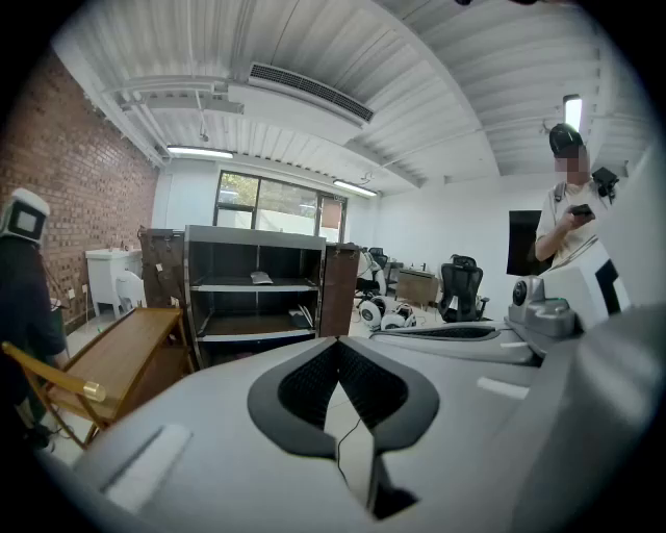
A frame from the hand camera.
is the point at (215, 153) nearer to camera compared to the point at (400, 223)
Answer: yes
Camera distance of the point at (391, 284)?
Answer: roughly 377cm
How far off is the point at (466, 163) from whoever took this picture?
Answer: roughly 218cm
How far would I have to move to get from the point at (400, 223) to the point at (418, 184) in a straight line?
Answer: roughly 110cm
How far does the camera sit from the point at (313, 135)?
Answer: roughly 194cm
How far off is the point at (274, 303) from whoever took this picture?
Answer: roughly 122cm
depth of the point at (418, 184)
Answer: roughly 342cm
